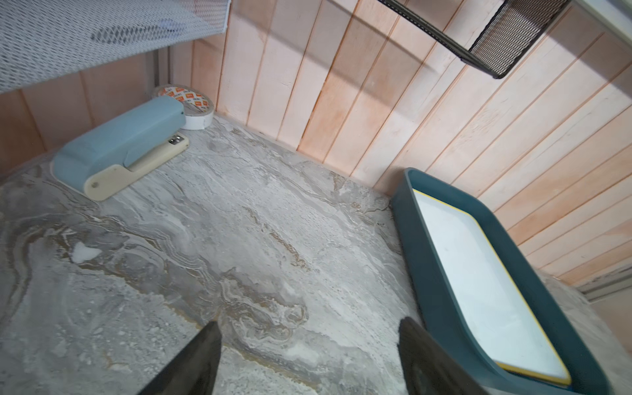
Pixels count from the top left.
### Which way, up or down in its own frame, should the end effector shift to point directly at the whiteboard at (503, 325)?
Move the gripper down.

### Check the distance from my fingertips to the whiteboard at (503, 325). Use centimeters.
Something like 41.1cm.

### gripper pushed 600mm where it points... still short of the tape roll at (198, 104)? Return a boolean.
False

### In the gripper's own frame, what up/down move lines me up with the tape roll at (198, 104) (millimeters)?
Move the gripper 55mm up.

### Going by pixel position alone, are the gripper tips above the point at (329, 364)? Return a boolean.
True.

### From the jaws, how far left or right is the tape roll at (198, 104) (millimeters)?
My estimate is 196mm to the left.

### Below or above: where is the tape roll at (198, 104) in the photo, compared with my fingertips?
In the photo, the tape roll at (198, 104) is above the fingertips.

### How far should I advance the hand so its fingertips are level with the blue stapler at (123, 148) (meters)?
Looks like 0.178m.

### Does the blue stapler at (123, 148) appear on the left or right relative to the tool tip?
For the blue stapler at (123, 148), it's left.

